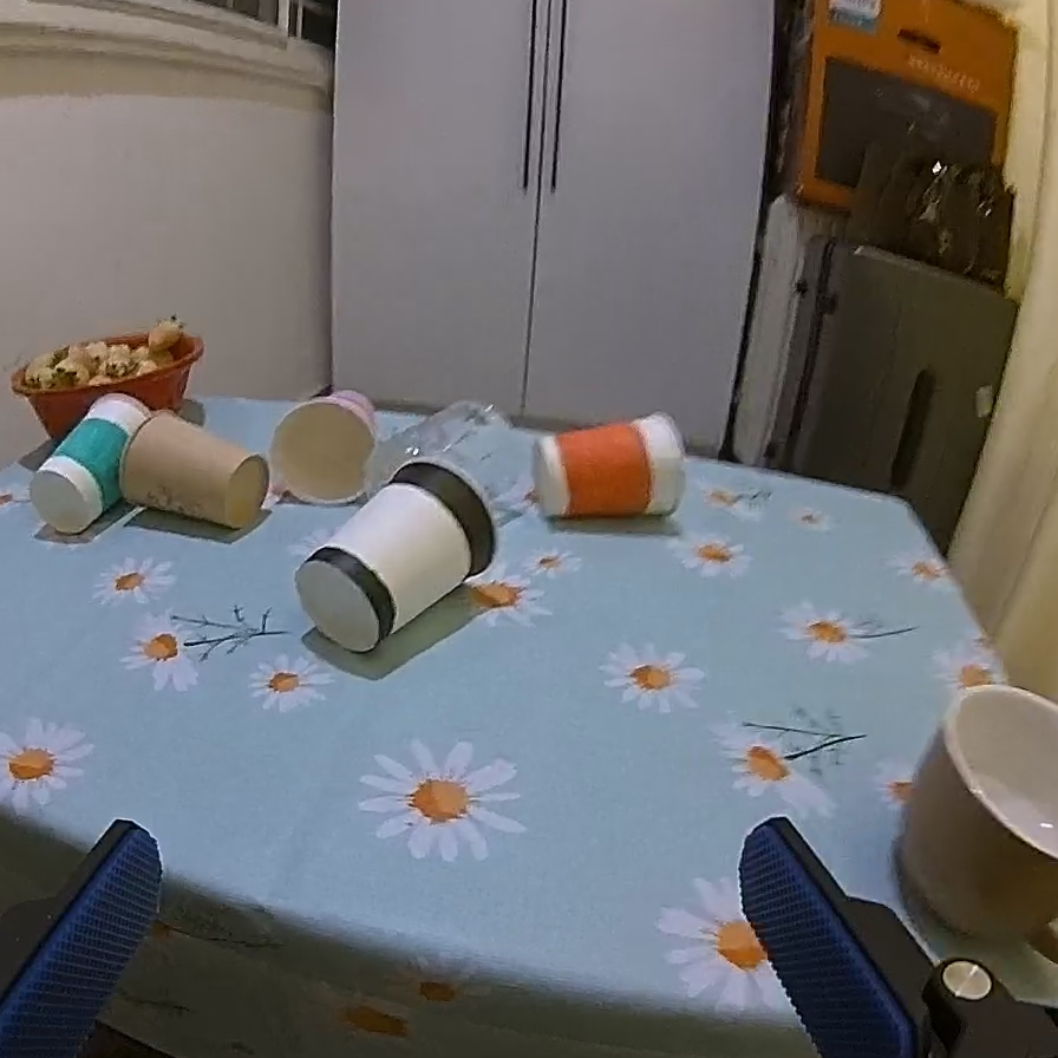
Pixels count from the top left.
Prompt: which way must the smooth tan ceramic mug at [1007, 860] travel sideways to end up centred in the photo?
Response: left

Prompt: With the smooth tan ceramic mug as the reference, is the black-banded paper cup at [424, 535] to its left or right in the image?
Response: left

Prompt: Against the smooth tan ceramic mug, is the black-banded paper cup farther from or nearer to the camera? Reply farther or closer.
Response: farther

